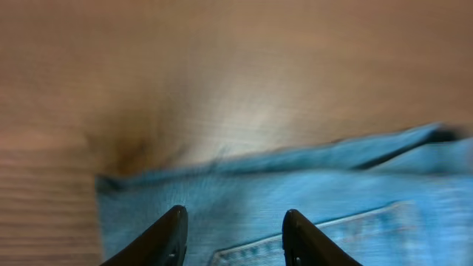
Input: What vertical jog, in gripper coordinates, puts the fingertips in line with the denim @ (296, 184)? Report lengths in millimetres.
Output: It's 57 millimetres down in the gripper's frame.
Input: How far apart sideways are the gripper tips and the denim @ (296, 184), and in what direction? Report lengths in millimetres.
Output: Maybe 52 millimetres to the right.
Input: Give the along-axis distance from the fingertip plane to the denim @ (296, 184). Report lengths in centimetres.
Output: Approx. 9.5 centimetres.
